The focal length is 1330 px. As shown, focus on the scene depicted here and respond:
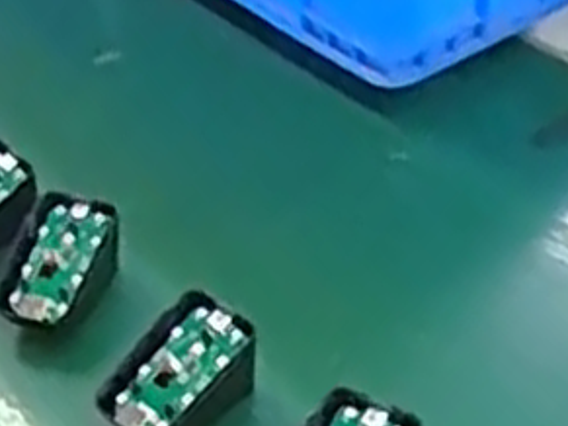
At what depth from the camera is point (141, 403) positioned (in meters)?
0.561

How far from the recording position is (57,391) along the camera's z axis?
0.598 metres

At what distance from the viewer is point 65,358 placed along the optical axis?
0.613m

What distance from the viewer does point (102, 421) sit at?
0.578 metres

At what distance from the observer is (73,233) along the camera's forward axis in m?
0.636

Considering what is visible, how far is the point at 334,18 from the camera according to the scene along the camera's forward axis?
76.9 centimetres

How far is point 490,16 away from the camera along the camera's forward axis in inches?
30.29

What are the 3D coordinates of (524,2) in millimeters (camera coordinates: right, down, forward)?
(141, -124, 788)

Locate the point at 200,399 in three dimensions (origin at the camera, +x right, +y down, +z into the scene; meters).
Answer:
(-0.036, 0.079, 0.566)

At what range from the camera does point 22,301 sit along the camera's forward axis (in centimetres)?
61.8

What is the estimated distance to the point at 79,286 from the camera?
2.057 ft

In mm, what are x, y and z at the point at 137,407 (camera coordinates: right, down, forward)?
(-62, 82, 559)
